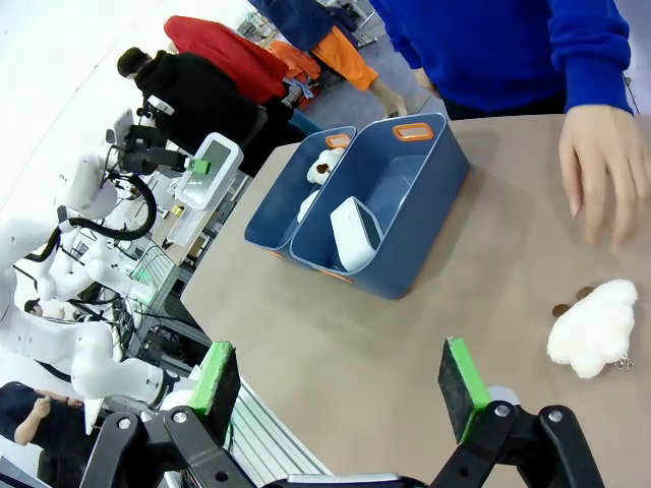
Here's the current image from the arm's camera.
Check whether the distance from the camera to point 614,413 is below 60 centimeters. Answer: Yep
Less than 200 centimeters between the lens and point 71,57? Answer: Nope
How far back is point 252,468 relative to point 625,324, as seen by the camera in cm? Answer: ~46.5 centimeters
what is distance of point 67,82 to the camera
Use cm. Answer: ~291.4 centimeters
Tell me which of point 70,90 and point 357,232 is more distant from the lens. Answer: Point 70,90
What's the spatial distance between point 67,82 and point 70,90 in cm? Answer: ~10.5 centimeters
